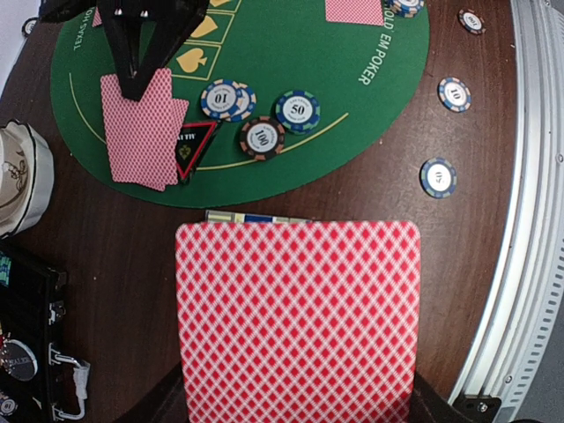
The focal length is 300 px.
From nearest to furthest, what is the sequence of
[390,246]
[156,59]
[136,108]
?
[390,246], [156,59], [136,108]

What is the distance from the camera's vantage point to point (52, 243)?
0.891 feet

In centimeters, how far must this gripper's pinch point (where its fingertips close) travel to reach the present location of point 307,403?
2.5

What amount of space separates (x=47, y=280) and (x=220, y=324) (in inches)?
11.54

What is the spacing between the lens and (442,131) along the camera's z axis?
263 millimetres

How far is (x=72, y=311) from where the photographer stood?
270 millimetres

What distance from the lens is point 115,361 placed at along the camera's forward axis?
269 millimetres

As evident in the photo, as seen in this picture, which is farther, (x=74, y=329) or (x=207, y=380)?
(x=74, y=329)

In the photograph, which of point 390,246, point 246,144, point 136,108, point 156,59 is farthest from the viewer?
point 246,144

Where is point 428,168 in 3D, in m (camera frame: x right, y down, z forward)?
(0.134, -0.050, 0.261)

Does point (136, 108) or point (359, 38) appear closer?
point (136, 108)

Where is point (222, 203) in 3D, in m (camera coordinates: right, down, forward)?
(-0.061, -0.016, 0.265)

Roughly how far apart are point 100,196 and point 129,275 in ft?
0.297

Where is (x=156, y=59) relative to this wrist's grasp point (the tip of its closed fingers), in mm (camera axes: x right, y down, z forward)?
(-89, -159, 69)

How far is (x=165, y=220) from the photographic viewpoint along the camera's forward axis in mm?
268

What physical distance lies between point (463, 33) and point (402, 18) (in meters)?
0.081

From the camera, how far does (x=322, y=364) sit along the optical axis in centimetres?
6.9

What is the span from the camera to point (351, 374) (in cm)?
6.8

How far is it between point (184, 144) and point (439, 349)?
0.324 m

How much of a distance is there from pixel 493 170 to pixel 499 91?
10.0cm

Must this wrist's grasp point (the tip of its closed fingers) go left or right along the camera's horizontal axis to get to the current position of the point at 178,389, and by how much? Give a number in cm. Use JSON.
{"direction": "left", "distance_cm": 3.2}

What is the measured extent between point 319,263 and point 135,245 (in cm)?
25.6

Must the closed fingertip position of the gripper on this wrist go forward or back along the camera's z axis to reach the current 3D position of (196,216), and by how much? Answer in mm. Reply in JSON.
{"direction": "forward", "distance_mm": 175}

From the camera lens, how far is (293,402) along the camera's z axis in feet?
0.226

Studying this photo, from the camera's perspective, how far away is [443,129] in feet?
0.864

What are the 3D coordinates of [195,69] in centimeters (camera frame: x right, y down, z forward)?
(-9.7, -15.5, 26.7)
